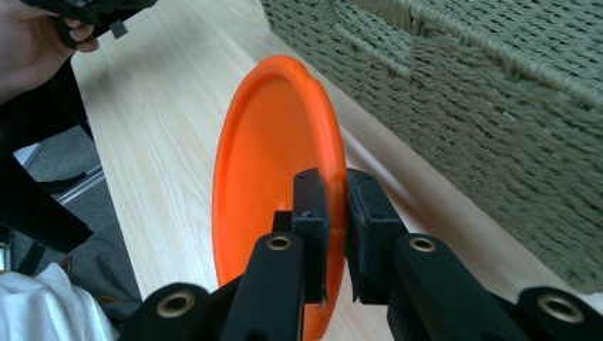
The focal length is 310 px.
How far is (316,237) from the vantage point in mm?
74

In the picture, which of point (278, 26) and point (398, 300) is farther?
point (278, 26)

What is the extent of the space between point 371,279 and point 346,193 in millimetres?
26

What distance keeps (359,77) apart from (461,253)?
0.155m

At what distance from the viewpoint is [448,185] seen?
23.1cm

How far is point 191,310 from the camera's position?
0.174 feet

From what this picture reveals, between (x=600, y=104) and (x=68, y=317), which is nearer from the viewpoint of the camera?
(x=600, y=104)

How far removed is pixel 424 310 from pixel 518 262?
18.8cm

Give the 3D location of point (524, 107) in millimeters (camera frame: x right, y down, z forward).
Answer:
(101, -29, 138)

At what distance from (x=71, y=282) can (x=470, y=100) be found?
0.454 m

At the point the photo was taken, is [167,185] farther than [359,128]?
Yes

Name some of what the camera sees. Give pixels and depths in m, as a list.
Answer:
- plate (275,176): 0.197 m

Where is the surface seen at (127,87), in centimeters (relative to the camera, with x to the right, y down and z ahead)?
(-22.7, -10.9, 40.2)

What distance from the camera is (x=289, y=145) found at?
0.596 ft

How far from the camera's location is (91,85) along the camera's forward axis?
0.425 metres

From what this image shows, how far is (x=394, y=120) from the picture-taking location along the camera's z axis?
24.7cm

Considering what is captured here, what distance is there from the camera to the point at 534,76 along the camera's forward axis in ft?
0.412

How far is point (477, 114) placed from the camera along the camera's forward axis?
0.165 meters
